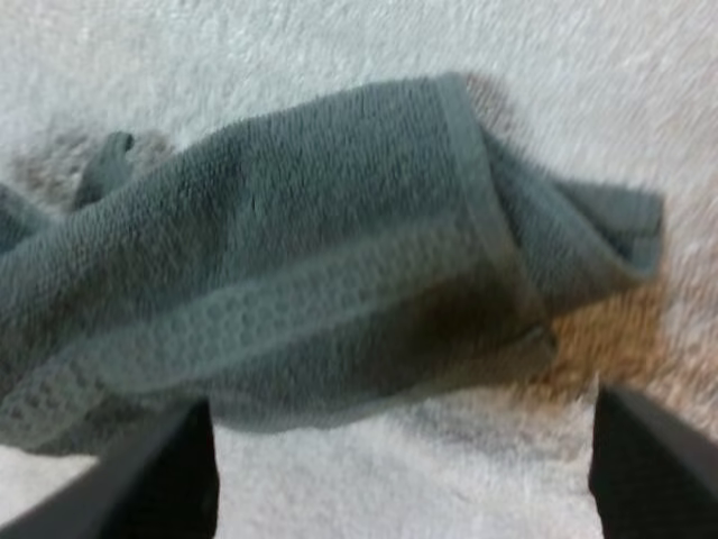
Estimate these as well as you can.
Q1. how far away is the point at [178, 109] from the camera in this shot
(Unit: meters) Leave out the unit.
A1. 0.265

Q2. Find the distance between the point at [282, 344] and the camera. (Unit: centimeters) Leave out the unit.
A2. 17.1

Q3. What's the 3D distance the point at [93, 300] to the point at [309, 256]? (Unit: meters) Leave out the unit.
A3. 0.055

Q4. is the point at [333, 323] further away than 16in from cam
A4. No.

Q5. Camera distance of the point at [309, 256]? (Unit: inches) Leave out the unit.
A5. 6.6

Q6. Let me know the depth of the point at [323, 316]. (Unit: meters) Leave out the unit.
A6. 0.169

